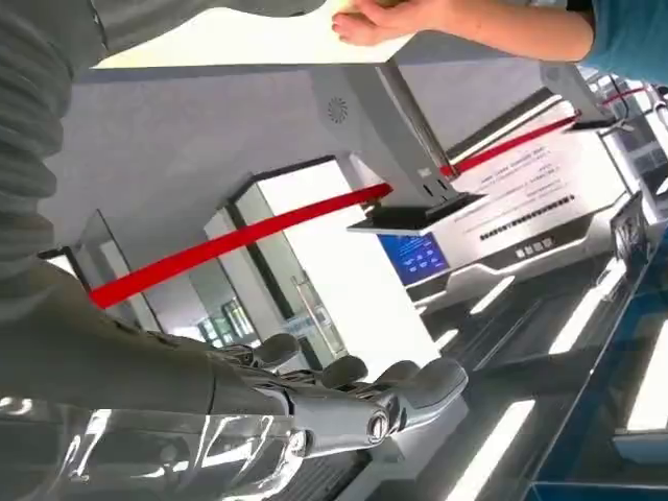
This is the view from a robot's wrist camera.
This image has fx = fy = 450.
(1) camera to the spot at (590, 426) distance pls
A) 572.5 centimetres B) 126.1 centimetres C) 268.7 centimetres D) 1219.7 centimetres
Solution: C) 268.7 centimetres
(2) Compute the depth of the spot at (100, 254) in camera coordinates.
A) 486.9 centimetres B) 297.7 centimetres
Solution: B) 297.7 centimetres
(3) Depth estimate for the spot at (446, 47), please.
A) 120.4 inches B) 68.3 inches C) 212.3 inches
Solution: A) 120.4 inches
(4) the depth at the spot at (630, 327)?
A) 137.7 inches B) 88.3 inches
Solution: A) 137.7 inches
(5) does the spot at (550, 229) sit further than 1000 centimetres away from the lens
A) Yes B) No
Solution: B) No
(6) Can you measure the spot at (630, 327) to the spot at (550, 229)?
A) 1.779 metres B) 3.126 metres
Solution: B) 3.126 metres
